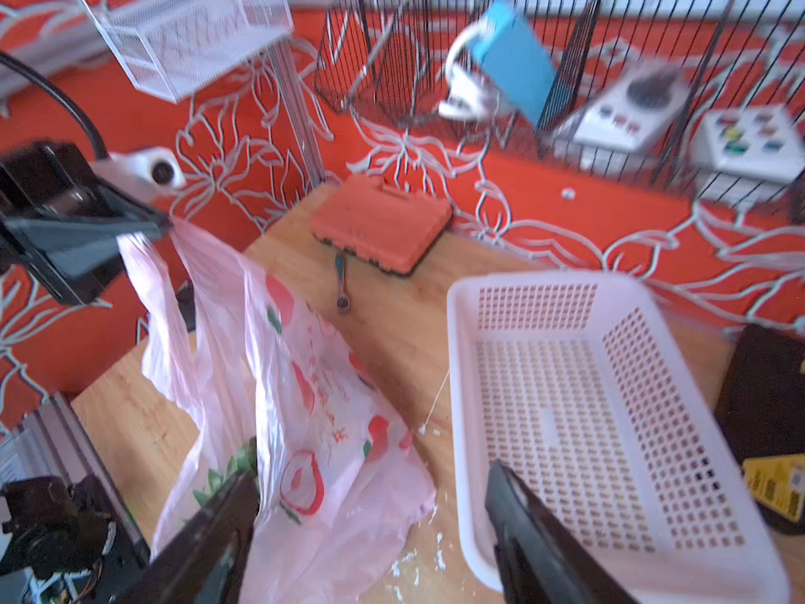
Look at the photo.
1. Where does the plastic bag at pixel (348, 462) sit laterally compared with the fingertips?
left by 2.4 cm
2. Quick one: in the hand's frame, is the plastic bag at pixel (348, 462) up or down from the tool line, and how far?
down by 17.7 cm
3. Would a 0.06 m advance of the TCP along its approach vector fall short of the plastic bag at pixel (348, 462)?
yes
